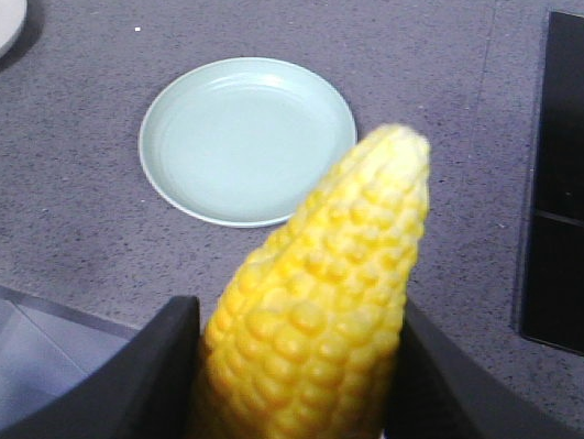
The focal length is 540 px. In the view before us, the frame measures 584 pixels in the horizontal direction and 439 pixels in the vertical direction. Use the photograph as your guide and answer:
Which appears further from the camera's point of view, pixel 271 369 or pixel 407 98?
pixel 407 98

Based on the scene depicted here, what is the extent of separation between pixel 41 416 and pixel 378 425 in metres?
0.05

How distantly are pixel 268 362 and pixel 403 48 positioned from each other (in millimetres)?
563

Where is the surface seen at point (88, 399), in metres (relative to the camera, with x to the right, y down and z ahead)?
(-0.028, 0.025, 0.077)

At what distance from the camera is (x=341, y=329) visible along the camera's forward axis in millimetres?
96

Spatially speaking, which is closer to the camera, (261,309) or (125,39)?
(261,309)

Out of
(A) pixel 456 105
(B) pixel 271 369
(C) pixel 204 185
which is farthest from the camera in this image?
(A) pixel 456 105

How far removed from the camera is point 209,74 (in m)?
0.55

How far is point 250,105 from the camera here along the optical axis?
0.54 metres

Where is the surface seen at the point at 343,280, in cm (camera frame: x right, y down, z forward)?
(0.9, 1.1, 9.8)

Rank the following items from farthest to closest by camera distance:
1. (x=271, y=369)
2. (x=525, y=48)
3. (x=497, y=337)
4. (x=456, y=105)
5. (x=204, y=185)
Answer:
(x=525, y=48)
(x=456, y=105)
(x=204, y=185)
(x=497, y=337)
(x=271, y=369)

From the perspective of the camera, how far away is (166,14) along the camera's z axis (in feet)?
2.06

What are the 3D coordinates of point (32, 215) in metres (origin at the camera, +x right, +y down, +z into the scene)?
(-0.225, -0.004, 0.476)

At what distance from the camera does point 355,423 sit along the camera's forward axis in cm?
9.9

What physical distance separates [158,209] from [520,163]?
0.34 m

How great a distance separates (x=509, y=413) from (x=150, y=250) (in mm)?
411

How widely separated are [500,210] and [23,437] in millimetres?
474

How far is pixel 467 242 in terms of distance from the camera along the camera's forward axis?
1.537 feet

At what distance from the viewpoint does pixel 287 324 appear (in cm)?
9.6

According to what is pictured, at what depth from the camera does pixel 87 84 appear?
1.849ft

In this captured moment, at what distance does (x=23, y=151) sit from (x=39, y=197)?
6.0 cm

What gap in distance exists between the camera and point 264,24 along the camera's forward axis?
619 millimetres

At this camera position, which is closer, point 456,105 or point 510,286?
point 510,286
